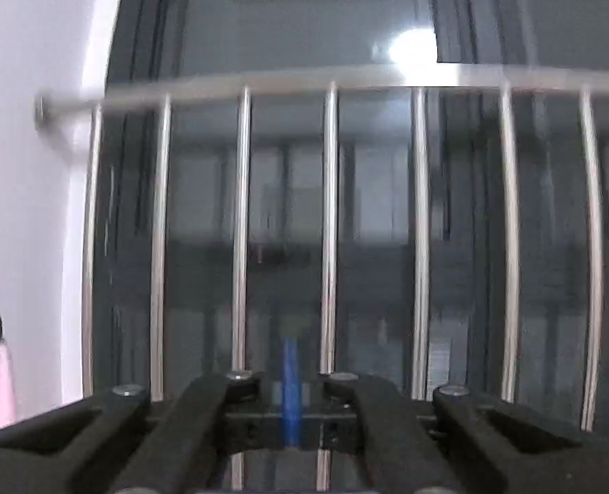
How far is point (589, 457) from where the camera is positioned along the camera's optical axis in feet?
0.21

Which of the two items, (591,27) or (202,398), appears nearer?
(202,398)

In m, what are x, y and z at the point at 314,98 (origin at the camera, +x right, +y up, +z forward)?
(0.018, 0.248, 0.829)

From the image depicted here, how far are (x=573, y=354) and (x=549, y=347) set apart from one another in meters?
0.04

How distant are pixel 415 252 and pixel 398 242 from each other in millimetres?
32

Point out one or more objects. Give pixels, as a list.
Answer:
- steel railing (417,215)

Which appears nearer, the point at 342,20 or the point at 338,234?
the point at 338,234

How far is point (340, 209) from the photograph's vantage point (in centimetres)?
81.6

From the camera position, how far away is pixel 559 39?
0.81 metres

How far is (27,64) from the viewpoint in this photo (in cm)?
78.7

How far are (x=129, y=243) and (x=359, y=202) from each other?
41.2cm

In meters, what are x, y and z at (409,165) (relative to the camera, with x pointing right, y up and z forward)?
(0.170, 0.131, 0.805)

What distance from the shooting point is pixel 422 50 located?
865mm

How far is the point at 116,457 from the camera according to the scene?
7.5 cm

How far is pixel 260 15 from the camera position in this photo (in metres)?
0.94

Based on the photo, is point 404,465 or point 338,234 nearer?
point 404,465

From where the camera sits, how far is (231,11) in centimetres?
94.9

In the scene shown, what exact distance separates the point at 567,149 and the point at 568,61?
198 millimetres
